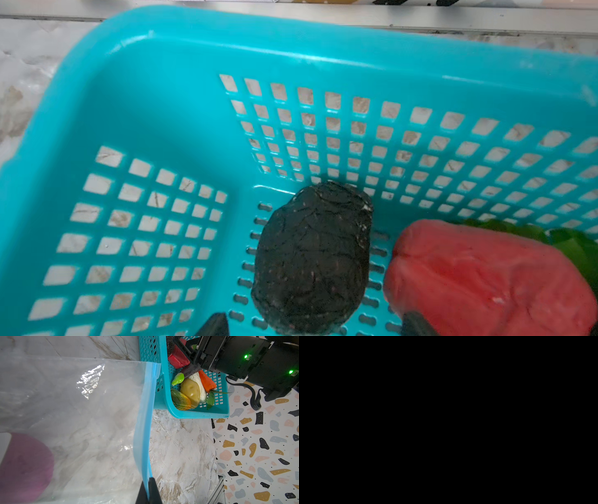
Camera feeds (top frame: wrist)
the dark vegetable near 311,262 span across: 5 centimeters
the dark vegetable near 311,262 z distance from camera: 12 centimeters
